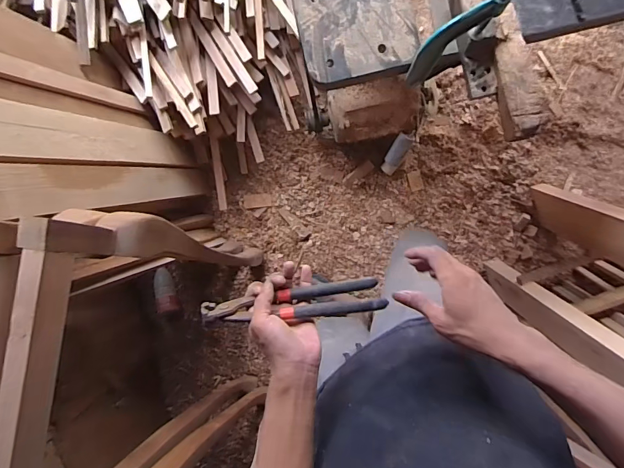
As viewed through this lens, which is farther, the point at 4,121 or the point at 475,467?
the point at 4,121

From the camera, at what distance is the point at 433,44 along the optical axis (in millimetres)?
558

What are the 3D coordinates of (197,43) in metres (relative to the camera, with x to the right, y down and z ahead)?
(-0.329, -0.547, 1.186)

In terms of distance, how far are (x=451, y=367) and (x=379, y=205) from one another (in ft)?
3.05

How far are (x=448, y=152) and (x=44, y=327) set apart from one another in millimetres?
1220

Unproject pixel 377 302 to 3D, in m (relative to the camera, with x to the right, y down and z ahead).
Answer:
(0.081, 0.085, 0.504)

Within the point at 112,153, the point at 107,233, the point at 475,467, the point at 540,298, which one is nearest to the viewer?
the point at 475,467

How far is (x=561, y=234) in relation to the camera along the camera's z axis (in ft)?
4.31

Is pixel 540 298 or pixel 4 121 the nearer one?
pixel 4 121

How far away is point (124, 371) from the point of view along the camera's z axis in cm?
125.0

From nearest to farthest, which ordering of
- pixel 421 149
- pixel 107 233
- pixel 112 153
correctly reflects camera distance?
pixel 107 233, pixel 112 153, pixel 421 149

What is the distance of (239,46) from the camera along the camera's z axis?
112.7 centimetres

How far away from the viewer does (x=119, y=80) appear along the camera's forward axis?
121.9 cm

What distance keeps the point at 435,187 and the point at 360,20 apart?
814mm

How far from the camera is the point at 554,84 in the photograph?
1.33 metres

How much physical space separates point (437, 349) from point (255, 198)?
0.98 meters

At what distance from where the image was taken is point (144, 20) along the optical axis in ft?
3.71

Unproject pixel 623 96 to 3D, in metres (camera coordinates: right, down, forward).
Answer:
(1.039, -0.459, 1.348)

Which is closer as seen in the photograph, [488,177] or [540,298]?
[540,298]

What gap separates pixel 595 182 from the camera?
4.455ft

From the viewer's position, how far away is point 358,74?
2.212 ft

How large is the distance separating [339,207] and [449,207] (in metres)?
0.38

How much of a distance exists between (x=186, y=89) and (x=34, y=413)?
87.4 centimetres
